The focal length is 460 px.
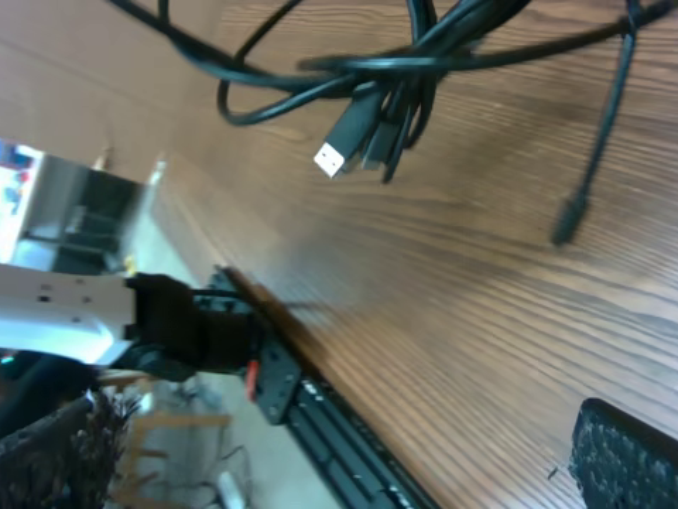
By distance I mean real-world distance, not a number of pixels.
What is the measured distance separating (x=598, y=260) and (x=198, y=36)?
86.7 cm

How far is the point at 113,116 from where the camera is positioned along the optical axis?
87.5cm

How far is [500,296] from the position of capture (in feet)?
1.068

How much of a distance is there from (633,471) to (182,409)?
279.1 centimetres

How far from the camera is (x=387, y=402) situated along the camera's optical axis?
0.383m

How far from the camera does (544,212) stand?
0.313 metres

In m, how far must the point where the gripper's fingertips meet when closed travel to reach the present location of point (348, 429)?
0.313

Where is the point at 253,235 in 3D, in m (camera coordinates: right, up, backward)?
(-0.111, 0.025, -0.606)

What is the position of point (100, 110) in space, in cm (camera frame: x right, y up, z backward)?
(-44.3, 26.8, -86.2)

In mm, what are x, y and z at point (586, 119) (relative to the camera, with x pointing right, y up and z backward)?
(169, 92, -304)

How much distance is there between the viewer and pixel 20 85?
0.790m

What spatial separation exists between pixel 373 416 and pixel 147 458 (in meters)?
2.800

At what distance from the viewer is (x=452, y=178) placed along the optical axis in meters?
0.380

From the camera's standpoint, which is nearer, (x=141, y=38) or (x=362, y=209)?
(x=362, y=209)

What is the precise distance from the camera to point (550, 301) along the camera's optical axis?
29.8cm

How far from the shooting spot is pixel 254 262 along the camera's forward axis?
589 mm

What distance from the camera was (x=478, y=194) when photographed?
1.173 feet

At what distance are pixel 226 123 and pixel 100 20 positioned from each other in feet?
1.041

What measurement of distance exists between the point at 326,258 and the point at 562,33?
28.7 centimetres

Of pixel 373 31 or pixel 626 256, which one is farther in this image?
pixel 373 31

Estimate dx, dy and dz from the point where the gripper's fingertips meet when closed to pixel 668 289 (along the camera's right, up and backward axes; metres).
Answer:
(0.183, 0.015, -0.155)

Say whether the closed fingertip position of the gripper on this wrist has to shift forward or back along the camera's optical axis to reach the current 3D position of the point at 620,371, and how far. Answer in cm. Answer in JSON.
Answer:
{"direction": "forward", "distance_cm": 16.5}

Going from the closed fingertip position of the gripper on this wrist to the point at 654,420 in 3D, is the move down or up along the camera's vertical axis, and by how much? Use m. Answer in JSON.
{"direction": "down", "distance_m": 0.056}

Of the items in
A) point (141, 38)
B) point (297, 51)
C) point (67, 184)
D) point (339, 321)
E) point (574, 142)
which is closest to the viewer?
point (574, 142)

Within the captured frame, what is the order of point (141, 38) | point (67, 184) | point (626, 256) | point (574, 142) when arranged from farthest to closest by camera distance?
1. point (67, 184)
2. point (141, 38)
3. point (574, 142)
4. point (626, 256)

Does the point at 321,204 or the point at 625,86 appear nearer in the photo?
the point at 625,86

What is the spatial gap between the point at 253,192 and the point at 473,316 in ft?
1.264
